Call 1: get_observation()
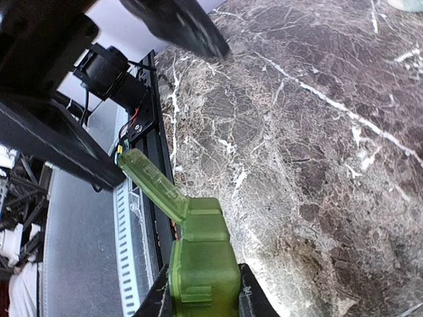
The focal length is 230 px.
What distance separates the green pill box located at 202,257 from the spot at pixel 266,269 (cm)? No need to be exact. 12
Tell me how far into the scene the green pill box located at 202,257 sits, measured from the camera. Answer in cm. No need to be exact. 8
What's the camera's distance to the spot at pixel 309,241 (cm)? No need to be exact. 16
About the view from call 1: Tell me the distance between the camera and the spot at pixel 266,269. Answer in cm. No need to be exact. 17
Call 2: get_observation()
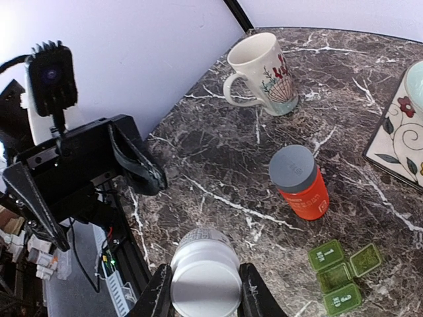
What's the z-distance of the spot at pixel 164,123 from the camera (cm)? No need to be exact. 67
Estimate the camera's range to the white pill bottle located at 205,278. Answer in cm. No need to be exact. 8
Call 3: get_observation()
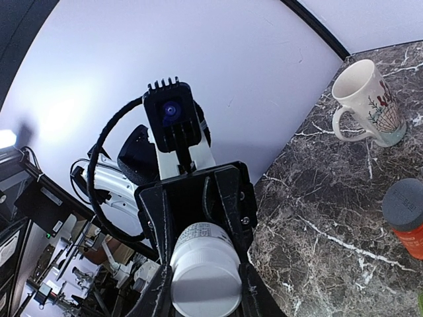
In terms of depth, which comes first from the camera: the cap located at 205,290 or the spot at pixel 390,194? cap located at 205,290
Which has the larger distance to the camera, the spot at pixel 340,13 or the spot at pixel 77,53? spot at pixel 77,53
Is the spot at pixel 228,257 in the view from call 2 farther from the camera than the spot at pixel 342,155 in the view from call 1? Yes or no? No
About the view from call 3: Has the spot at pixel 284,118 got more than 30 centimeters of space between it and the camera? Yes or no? Yes
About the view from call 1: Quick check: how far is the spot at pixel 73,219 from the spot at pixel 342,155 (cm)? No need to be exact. 49
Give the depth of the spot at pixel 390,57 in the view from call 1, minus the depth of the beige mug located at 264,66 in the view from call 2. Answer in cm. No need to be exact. -15
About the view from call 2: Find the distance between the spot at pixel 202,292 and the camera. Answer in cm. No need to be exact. 8
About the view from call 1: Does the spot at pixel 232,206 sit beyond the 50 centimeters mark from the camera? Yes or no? No
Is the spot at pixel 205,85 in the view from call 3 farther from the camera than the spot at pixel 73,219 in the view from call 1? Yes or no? Yes
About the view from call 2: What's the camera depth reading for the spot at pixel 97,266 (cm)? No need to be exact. 48
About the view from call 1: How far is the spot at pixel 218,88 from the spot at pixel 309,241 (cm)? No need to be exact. 23
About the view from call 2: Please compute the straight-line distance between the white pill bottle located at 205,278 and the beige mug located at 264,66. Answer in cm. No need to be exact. 32
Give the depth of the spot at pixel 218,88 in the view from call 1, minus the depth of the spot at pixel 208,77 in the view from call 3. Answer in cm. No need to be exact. -35
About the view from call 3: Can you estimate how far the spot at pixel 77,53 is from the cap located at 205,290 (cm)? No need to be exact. 77
